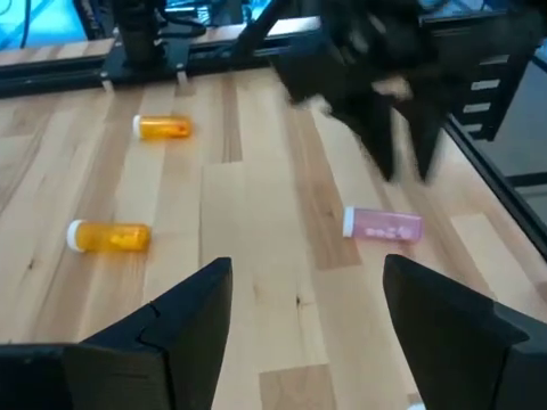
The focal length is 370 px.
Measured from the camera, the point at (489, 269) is 28.6 centimeters away.
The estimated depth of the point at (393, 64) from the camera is 23.8 centimeters.
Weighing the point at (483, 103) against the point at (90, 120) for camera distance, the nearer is the point at (90, 120).
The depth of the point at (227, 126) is 45.0 centimeters.
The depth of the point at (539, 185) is 154.7 centimeters.
